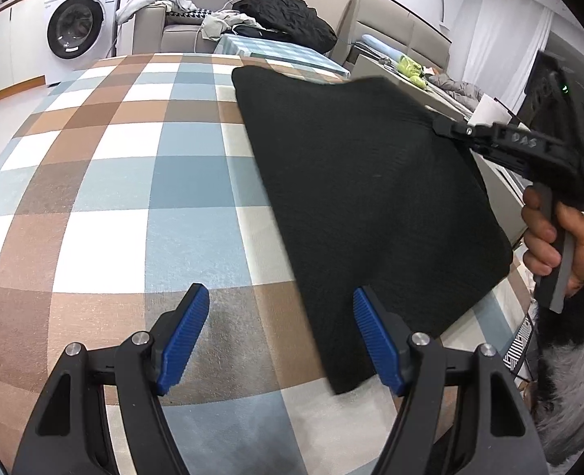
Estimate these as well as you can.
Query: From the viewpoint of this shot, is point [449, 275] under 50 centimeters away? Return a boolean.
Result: true
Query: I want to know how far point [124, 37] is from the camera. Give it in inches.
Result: 45.2
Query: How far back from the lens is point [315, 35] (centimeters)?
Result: 155.2
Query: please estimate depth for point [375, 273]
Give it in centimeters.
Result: 18.7
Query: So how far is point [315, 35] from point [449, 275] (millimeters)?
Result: 2126
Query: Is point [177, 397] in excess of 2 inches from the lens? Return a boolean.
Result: true
